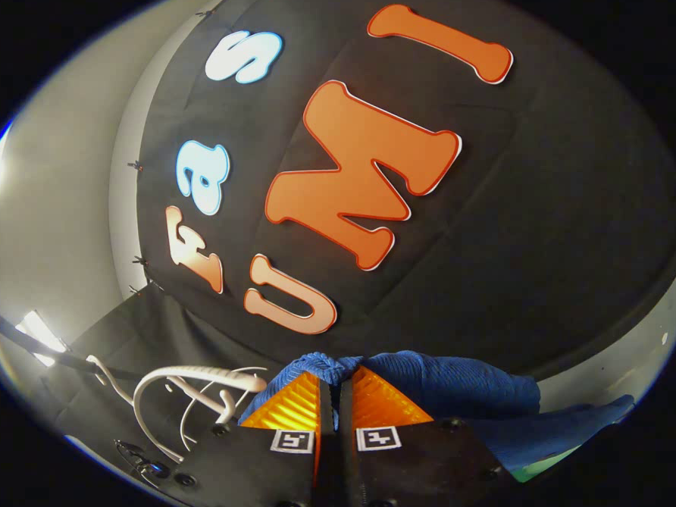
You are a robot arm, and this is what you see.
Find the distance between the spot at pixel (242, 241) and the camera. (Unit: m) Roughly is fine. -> 0.66 m
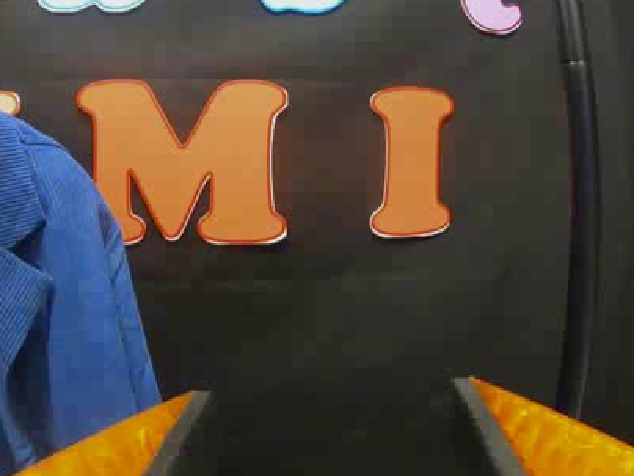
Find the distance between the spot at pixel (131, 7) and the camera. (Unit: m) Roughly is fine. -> 0.80 m
